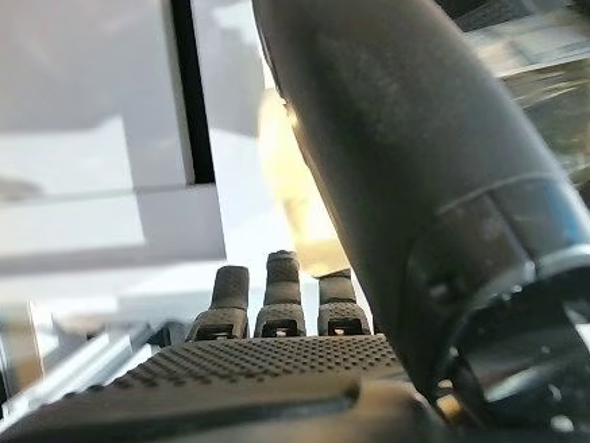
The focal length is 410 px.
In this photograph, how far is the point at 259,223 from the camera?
0.920 feet

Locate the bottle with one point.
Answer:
(577, 106)

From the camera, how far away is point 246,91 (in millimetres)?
257

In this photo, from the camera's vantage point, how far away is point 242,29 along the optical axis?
9.68 inches

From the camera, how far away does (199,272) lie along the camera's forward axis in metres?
0.317

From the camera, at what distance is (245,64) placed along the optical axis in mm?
252
